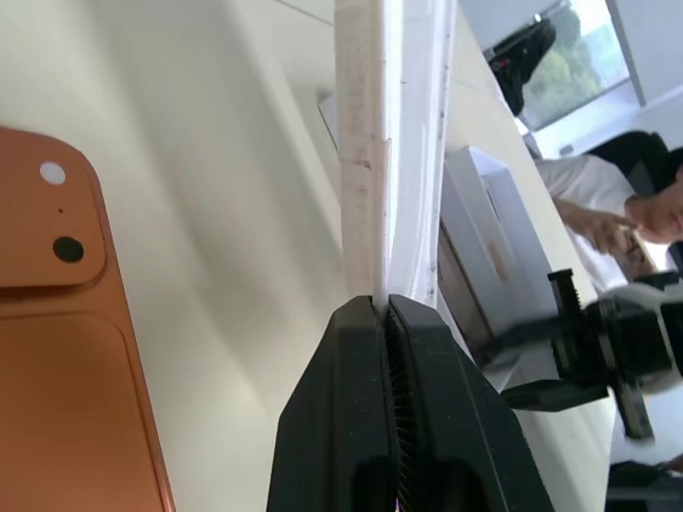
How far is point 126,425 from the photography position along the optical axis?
4.26 inches

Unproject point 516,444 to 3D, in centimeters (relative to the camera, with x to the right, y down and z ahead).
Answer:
(2.3, 2.5, 6.2)

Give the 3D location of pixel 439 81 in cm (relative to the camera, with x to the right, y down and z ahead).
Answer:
(2.1, -3.7, 10.3)

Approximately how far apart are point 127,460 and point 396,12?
11.1 centimetres

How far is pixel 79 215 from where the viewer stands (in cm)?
11.9

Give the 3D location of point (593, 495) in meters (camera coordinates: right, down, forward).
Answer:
(0.197, 0.188, 0.365)

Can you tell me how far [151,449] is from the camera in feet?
0.36

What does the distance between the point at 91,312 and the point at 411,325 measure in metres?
0.08

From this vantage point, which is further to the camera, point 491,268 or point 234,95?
point 491,268

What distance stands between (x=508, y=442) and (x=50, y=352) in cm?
9.5

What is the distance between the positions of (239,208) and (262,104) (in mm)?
66

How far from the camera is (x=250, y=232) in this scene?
0.18 meters

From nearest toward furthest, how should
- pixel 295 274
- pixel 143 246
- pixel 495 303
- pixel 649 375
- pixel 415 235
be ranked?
pixel 415 235
pixel 143 246
pixel 295 274
pixel 649 375
pixel 495 303

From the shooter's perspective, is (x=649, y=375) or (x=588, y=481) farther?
(x=588, y=481)

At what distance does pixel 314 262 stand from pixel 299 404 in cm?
13.8

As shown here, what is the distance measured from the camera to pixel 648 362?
24.6cm

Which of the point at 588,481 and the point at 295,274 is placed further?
the point at 588,481

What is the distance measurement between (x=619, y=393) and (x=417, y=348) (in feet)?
0.80

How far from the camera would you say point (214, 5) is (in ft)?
0.74

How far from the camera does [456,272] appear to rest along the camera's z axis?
1.004ft

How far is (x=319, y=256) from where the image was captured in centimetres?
20.8

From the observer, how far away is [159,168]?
0.16 meters

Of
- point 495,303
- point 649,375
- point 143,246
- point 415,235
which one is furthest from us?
point 495,303
